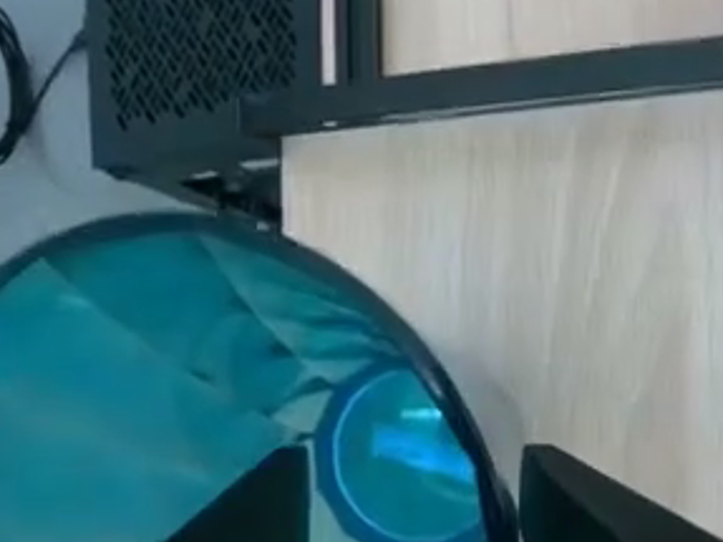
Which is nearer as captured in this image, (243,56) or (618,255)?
(618,255)

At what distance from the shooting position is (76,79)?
1.500 metres

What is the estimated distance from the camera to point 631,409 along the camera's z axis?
0.740ft

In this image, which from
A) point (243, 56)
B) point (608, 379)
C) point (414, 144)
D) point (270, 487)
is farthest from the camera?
point (243, 56)

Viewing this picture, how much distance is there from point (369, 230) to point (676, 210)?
88 mm

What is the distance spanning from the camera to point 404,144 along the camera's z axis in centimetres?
25.4

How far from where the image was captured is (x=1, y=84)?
1509 mm

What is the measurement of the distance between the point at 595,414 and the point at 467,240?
6.2 cm

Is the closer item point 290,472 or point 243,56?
point 290,472

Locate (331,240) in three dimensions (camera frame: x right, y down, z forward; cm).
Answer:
(-1.0, -0.9, 25.7)

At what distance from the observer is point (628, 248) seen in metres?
0.231

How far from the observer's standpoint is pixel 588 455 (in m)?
0.228

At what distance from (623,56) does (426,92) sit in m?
0.051

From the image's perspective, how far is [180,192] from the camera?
84.6cm

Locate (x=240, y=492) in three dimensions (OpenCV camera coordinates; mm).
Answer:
(-13, 24, 87)

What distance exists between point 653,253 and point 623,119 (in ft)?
0.127

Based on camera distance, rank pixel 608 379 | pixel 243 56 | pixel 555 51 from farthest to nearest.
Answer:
pixel 243 56 > pixel 555 51 > pixel 608 379

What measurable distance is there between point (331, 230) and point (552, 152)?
0.231 feet

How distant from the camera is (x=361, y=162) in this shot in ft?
0.843

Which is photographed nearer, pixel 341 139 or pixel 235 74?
pixel 341 139

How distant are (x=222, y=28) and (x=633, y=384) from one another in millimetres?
617

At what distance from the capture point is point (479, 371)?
239mm

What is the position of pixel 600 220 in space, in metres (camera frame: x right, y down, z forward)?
(0.067, -0.014, 0.234)
